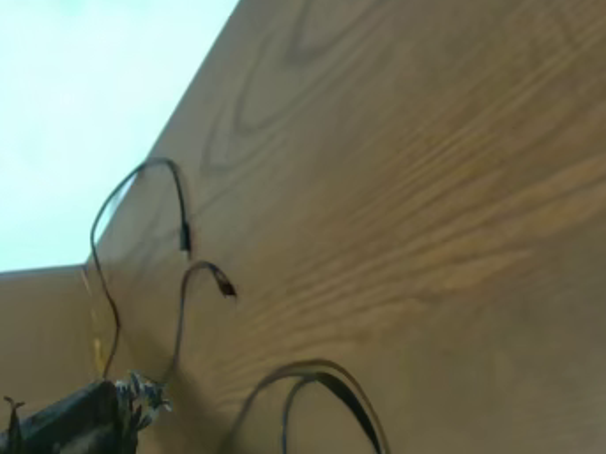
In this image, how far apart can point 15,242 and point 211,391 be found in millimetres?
442

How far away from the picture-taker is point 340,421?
1.572 feet

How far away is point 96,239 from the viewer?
0.996 meters

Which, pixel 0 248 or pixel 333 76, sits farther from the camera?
pixel 0 248

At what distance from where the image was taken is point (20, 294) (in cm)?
101.3

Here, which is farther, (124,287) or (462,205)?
(124,287)

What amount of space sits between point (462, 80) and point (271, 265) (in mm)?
273

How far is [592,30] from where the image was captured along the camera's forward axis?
27.3 centimetres

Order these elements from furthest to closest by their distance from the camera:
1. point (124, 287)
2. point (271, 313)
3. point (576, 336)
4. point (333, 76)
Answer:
point (124, 287)
point (271, 313)
point (333, 76)
point (576, 336)

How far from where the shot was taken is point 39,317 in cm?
101.2

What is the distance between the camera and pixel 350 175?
44.6 cm

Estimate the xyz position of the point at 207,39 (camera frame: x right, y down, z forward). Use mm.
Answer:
(-95, -193, 609)

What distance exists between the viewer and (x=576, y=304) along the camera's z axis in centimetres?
29.2

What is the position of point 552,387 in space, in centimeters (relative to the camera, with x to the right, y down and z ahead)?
(14.1, 9.2, 30.8)

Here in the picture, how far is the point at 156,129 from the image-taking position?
2.435 ft

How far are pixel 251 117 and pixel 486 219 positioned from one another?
0.293m

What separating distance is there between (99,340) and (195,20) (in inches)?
25.11

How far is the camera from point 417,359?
0.398 metres

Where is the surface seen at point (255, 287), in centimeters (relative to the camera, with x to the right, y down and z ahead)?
(-4.4, 5.9, 58.0)

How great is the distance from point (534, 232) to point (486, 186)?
0.043 meters

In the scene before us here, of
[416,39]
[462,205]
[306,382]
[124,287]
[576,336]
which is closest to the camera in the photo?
[576,336]

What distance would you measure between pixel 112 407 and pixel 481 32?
30.7cm

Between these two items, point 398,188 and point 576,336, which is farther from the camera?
point 398,188
